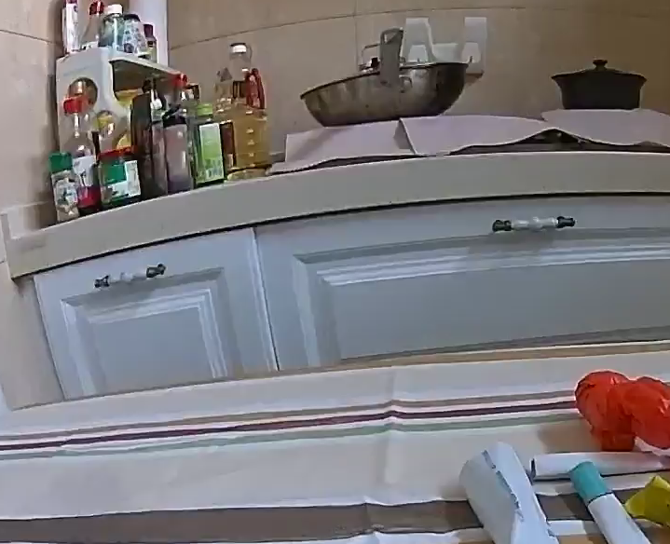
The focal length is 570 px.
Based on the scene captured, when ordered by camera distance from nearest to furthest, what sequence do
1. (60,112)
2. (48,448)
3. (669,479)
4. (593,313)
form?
(669,479) → (48,448) → (593,313) → (60,112)

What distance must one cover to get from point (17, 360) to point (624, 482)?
86.9 centimetres

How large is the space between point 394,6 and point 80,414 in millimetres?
1120

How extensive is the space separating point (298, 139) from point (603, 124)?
506mm

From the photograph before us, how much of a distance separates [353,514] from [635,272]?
0.67 metres

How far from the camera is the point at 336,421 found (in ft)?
1.41

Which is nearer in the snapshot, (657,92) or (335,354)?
(335,354)

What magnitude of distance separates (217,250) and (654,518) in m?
0.69

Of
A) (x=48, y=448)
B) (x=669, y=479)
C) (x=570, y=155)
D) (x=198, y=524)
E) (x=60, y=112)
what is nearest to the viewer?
(x=669, y=479)

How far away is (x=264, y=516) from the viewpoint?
31.7 centimetres

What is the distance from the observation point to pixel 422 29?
3.912 ft

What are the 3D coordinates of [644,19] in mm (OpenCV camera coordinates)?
(714, -690, 1204)

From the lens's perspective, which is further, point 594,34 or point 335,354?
point 594,34

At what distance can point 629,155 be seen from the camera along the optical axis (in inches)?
29.08

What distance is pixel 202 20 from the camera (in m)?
1.30

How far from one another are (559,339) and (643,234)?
0.694ft

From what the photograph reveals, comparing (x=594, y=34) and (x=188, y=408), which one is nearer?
(x=188, y=408)

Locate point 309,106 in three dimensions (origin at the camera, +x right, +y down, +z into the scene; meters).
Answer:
(-0.059, -0.313, 1.056)

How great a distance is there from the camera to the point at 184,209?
0.81 metres

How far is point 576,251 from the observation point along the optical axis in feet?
2.59

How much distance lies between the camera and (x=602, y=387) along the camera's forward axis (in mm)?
327

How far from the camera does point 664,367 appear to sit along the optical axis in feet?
1.42

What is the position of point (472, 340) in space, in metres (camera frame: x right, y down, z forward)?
(0.206, 0.102, 0.834)
